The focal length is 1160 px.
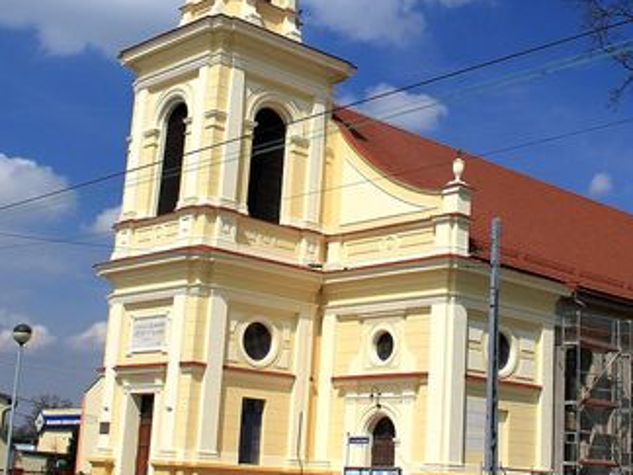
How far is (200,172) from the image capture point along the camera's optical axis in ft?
107

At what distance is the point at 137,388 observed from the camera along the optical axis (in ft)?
108

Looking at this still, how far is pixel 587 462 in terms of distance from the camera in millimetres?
32816

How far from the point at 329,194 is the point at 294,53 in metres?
4.36

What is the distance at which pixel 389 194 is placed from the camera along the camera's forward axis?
109 feet

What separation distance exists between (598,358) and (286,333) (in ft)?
31.4

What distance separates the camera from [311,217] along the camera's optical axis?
1349 inches

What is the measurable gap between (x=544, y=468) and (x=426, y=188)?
28.0 ft

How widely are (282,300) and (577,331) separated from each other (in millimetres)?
8598

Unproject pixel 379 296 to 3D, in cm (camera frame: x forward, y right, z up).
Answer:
(3212, 176, -162)

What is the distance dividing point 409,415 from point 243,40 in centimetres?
1159

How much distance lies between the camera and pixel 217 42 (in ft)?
109

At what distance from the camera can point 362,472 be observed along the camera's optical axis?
2483cm

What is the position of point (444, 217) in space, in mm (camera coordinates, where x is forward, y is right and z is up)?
(30689, 3405, 515)

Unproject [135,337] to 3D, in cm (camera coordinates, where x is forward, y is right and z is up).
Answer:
(3365, -506, -280)

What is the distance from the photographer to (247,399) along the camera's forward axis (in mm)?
32058

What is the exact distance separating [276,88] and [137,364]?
8.80 metres

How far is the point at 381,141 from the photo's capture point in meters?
36.9

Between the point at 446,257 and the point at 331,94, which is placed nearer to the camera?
the point at 446,257
